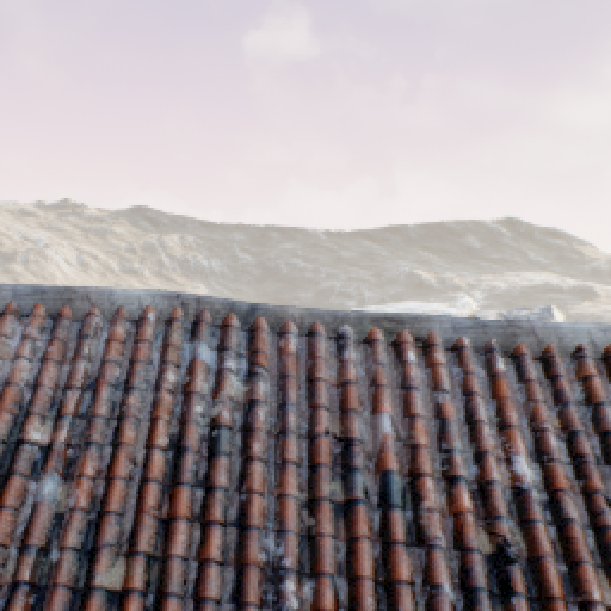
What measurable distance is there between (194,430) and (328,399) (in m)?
0.86

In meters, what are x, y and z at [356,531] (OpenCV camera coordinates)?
(0.24, 1.19, 4.00)

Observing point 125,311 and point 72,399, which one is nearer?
point 72,399

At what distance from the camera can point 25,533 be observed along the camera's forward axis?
374 centimetres

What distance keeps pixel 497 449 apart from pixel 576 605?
0.95 metres

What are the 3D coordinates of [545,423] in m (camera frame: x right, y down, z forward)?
(1.36, 0.72, 4.73)

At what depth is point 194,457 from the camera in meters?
4.20

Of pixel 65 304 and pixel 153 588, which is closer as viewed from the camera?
pixel 153 588

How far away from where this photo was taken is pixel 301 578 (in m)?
3.80

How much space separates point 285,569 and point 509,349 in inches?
88.6

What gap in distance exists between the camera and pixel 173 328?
16.0 ft

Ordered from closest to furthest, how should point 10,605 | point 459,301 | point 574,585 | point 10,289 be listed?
point 10,605
point 574,585
point 10,289
point 459,301

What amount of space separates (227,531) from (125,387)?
1.14 m

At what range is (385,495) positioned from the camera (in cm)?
420

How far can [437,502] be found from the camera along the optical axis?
13.9ft

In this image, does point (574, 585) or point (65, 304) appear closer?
point (574, 585)

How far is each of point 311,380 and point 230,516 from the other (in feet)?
3.58

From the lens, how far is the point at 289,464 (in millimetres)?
4243

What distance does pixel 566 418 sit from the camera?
481cm

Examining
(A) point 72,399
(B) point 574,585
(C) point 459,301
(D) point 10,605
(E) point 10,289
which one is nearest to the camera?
(D) point 10,605

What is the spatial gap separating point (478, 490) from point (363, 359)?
1096 mm

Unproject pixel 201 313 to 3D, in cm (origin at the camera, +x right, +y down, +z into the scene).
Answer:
(-71, 7, 502)

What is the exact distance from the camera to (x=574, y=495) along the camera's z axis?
4440mm
